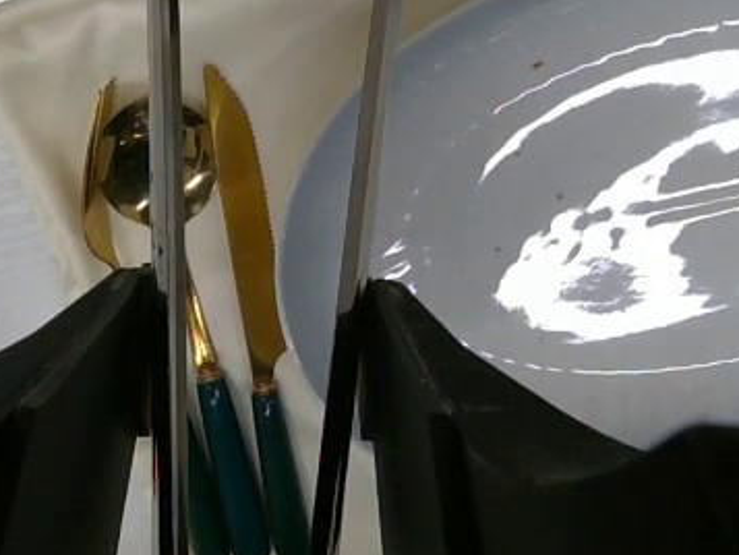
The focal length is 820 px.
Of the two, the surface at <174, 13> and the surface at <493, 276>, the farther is the surface at <493, 276>.
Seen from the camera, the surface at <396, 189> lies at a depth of 26 centimetres.
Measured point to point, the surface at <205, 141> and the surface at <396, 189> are 6 centimetres apart.
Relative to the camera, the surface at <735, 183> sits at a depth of 29 centimetres.
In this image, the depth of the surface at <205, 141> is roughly 25 centimetres.
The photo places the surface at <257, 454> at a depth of 30 centimetres.
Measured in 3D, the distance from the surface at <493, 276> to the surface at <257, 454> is 11 centimetres.
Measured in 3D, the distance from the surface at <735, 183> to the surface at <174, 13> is 20 centimetres.
